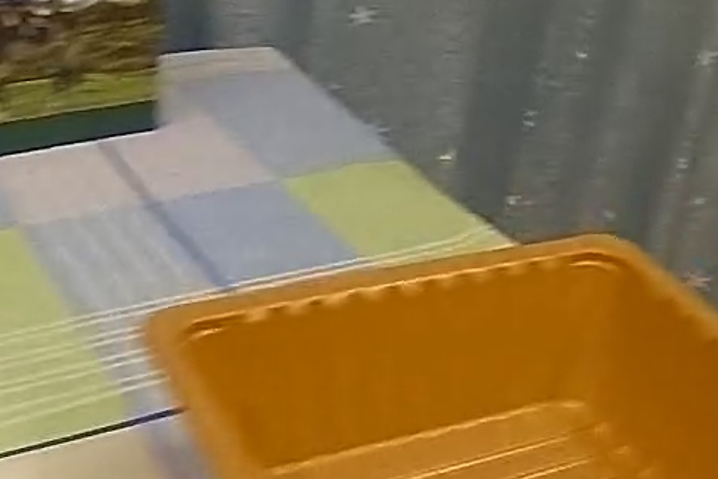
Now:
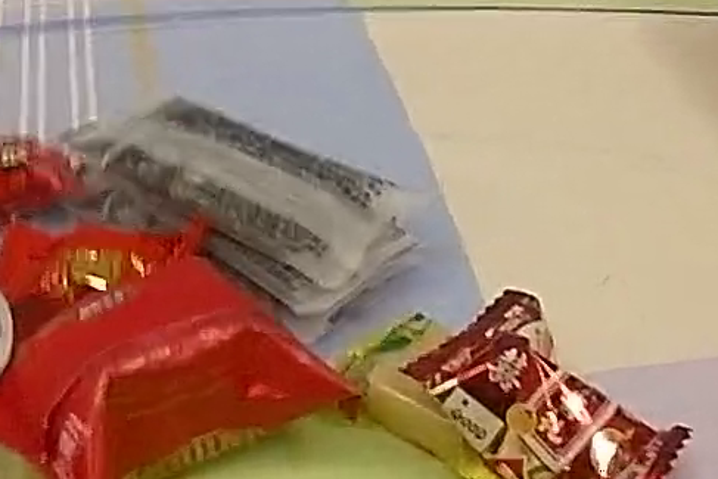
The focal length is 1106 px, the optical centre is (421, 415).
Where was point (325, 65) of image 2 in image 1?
out of view
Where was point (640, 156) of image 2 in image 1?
out of view
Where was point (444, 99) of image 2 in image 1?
out of view
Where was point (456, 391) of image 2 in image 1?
out of view
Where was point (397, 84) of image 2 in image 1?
out of view
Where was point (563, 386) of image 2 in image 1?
out of view
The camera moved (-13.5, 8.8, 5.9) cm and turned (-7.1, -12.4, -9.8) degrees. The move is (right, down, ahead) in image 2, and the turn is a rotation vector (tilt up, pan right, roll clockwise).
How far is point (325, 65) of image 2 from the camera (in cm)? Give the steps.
Match in image 1: out of view, so can't triangulate
Depth: about 32.1 cm
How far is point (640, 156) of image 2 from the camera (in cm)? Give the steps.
Match in image 1: out of view, so can't triangulate
Depth: about 30.4 cm
